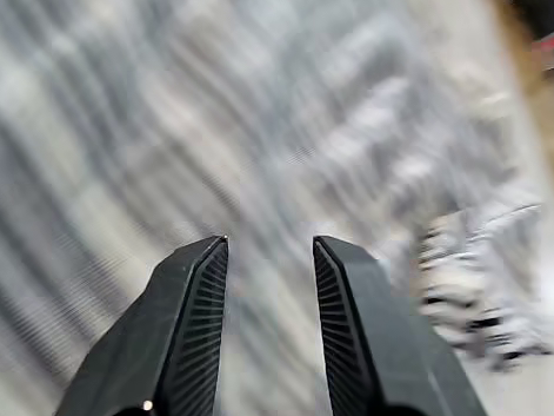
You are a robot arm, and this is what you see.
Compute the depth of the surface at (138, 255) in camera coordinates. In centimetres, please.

10.5

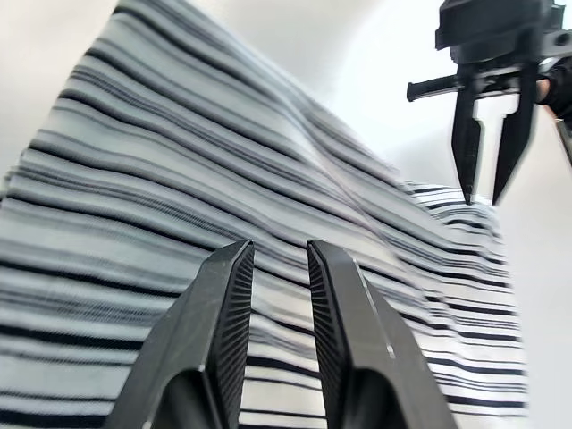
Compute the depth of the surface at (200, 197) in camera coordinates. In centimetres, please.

13.2

